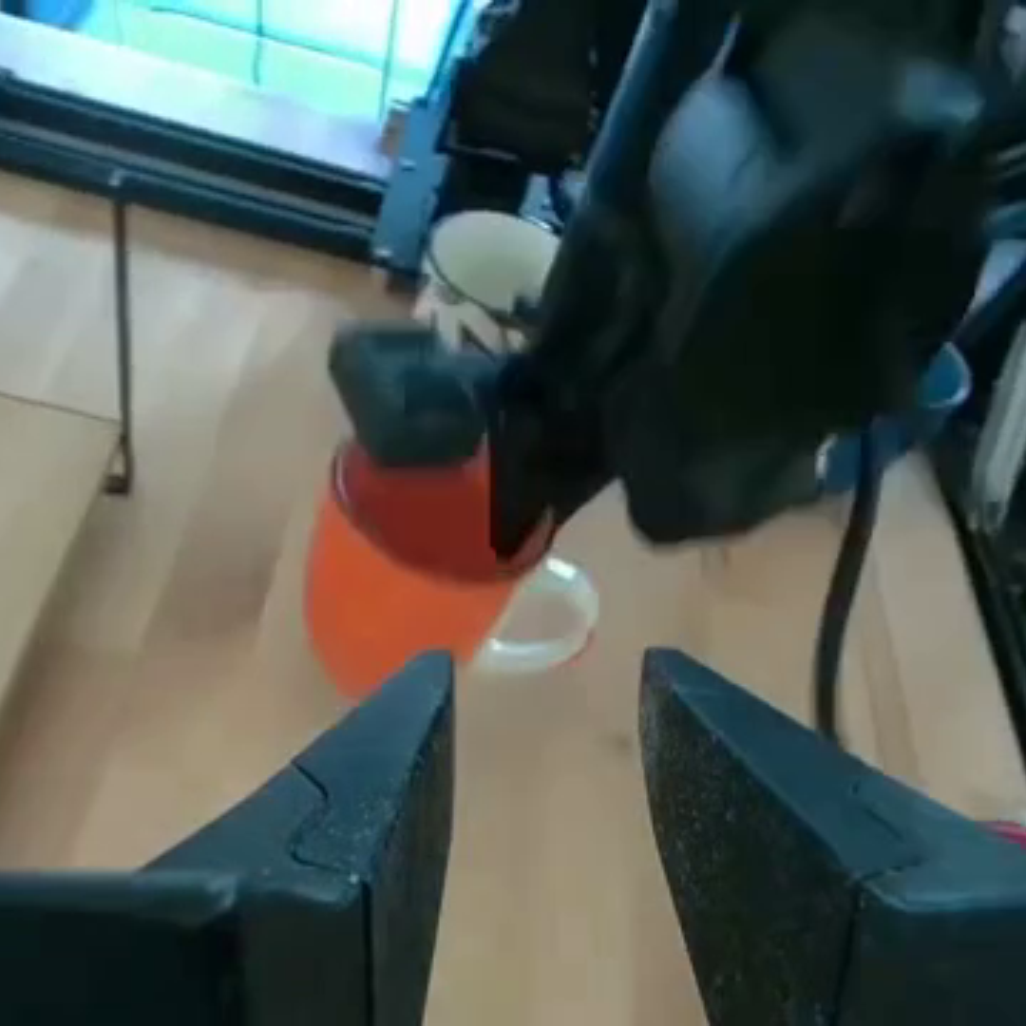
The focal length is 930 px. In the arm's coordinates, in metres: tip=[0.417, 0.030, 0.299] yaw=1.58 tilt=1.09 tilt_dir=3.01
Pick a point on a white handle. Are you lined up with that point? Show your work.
White handle: pixel (522, 659)
Going straight down, the gripper lands: below the picture
Gap right in the picture ≈ 0.090 m
Gap up in the picture ≈ 0.189 m
Picture right, in the arm's axes = (cos(yaw), sin(yaw)) = (cos(1.58), sin(1.58)) = (-0.009, 1.000)
Picture up, in the arm's axes = (-sin(yaw), cos(yaw)) = (-1.000, -0.009)
Move = gap right * picture right + gap up * picture up = 0.090 * (-0.009, 1.000) + 0.189 * (-1.000, -0.009) = (-0.190, 0.088) m
Goal = tip + move = (0.417, 0.030) + (-0.190, 0.088) = (0.227, 0.118) m
Distance to move = sqrt((-0.190)^2 + 0.088^2) = 0.209 m
Lined up (within 0.02 m)? 0.209 >= 0.02, so no
